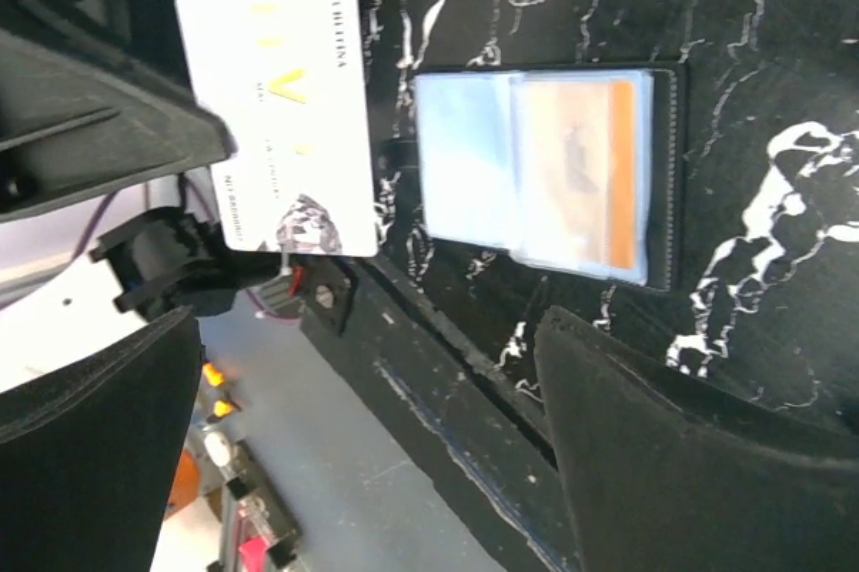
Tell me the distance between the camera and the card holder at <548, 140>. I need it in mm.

296 millimetres

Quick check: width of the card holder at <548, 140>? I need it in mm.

99 millimetres

